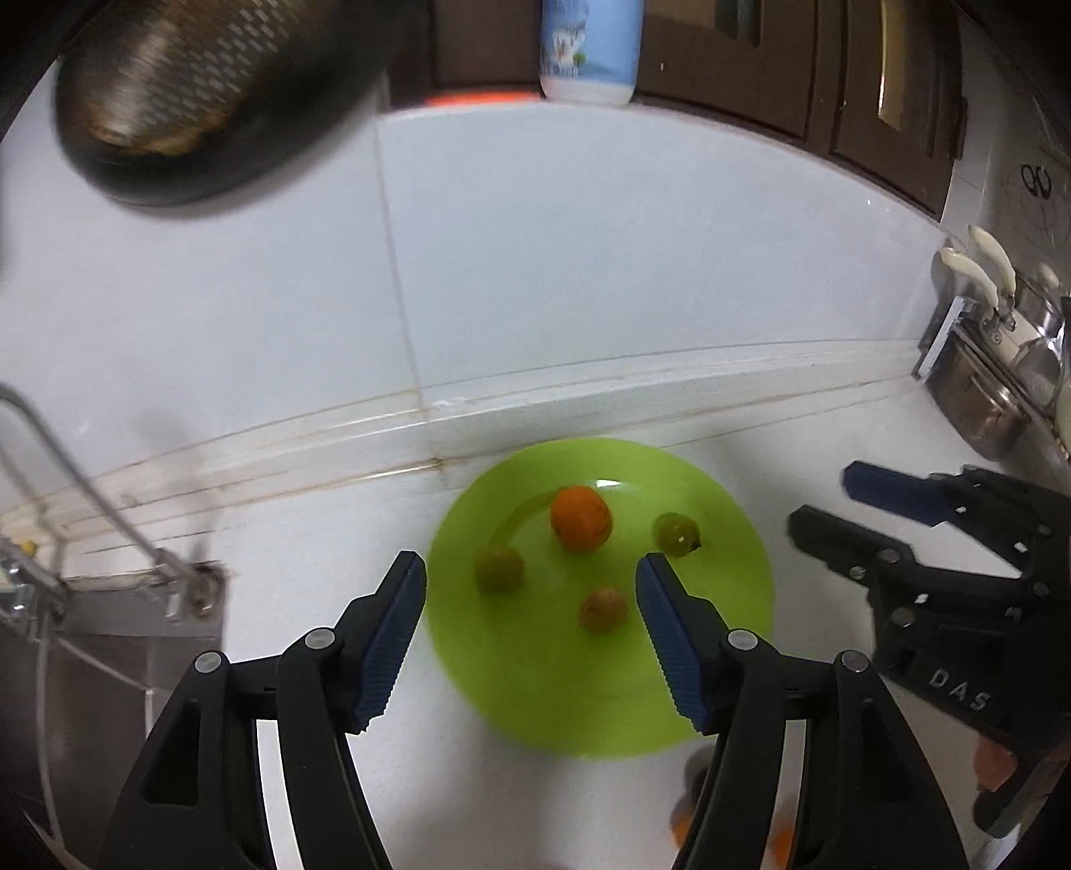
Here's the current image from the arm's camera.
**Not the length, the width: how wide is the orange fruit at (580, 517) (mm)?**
35 millimeters

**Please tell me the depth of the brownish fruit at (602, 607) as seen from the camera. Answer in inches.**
8.5 inches

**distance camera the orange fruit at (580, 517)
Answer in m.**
0.239 meters

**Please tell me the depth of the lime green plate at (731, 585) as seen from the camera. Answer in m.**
0.234 meters

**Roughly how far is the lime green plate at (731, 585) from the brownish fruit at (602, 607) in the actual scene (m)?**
0.091 meters

